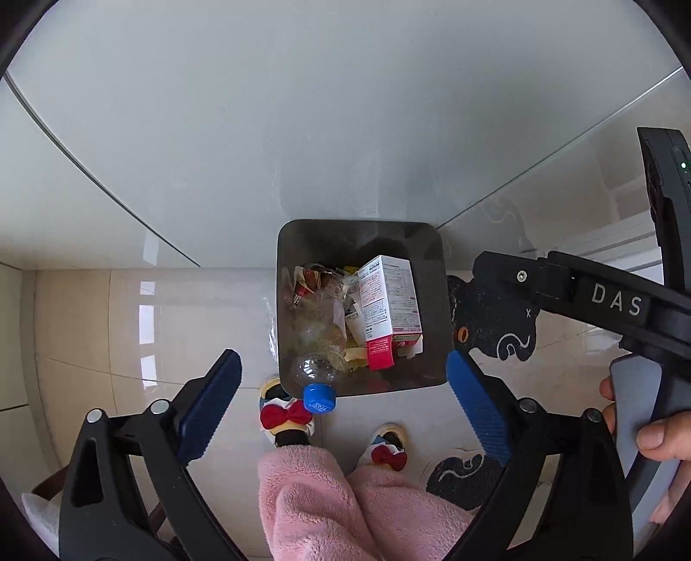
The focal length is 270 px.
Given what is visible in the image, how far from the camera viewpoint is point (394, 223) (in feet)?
1.034

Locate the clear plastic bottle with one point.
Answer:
(318, 345)

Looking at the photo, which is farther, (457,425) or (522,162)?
(457,425)

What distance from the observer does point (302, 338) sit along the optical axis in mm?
272

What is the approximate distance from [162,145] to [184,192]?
0.248 ft

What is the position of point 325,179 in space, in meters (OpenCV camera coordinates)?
(-0.017, -0.083, 0.212)

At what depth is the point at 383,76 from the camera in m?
0.105

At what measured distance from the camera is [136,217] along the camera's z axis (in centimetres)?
23.6

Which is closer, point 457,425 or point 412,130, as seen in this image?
point 412,130

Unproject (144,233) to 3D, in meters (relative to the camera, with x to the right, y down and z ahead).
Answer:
(-0.279, -0.062, 0.286)

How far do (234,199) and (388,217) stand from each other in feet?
0.553

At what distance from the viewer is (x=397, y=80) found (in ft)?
0.353

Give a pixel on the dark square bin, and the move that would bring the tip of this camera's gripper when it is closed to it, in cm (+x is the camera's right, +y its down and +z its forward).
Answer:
(436,302), offset (11.5, -0.4, 18.9)

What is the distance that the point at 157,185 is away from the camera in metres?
0.183

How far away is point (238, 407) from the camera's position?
556mm

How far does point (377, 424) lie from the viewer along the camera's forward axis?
0.620 metres

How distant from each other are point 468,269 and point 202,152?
73.9 centimetres

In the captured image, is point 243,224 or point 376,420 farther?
point 376,420

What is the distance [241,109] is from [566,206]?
368 mm
